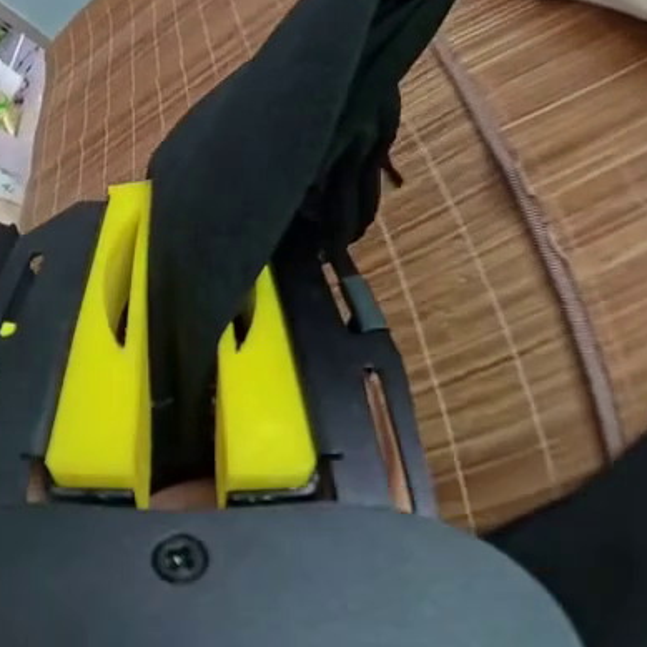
Does the point at x=225, y=597 lie beyond 9 centimeters of the camera?
Options: Yes | No

No

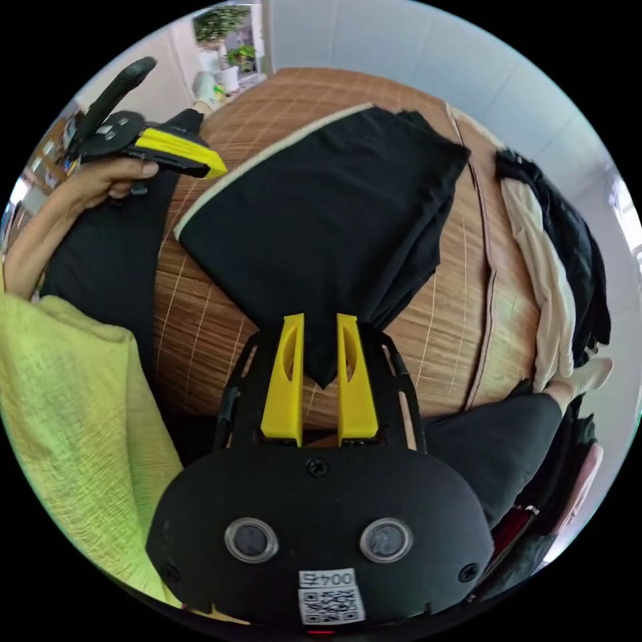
Does the point at x=419, y=294 lie beyond 20 centimeters of the camera?
Options: No | Yes

Yes

